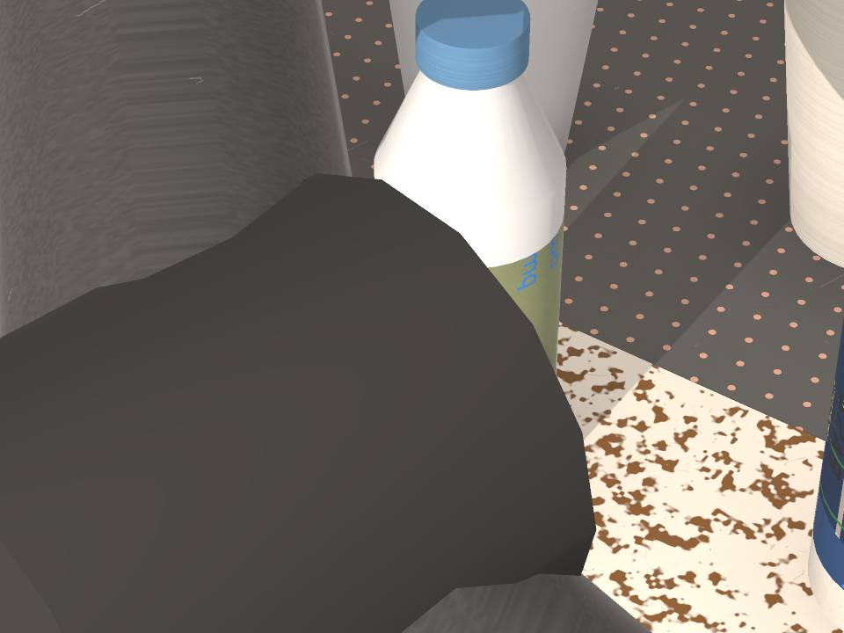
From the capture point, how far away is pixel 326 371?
0.369 m

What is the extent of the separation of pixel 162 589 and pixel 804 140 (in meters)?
0.493

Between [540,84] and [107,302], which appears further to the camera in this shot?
[540,84]

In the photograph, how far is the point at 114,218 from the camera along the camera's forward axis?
39.8 cm

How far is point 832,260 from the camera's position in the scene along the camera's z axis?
82.6 cm

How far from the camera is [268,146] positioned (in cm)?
41.2

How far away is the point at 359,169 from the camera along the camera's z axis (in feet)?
2.838

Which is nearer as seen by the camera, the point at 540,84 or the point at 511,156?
the point at 511,156

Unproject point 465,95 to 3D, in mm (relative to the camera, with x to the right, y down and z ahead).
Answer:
(11, -58, 655)

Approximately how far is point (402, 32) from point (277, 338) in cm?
47.0

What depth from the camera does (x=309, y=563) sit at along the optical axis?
359 millimetres

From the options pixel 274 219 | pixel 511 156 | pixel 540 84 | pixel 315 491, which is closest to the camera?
pixel 315 491

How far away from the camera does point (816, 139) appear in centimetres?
79.7

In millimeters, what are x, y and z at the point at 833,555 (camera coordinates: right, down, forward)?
(114, 66, 693)

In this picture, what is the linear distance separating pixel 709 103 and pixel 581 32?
8.9 cm

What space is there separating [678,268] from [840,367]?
0.165m

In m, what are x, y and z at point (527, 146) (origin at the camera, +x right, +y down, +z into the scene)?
(0.028, -0.045, 0.665)

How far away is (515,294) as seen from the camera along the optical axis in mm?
685

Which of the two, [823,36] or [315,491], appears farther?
[823,36]

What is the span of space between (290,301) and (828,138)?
1.459ft

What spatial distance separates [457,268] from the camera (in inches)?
15.14

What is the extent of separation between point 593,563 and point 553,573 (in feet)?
1.081

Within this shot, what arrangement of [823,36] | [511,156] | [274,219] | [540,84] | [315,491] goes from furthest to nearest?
[540,84]
[823,36]
[511,156]
[274,219]
[315,491]
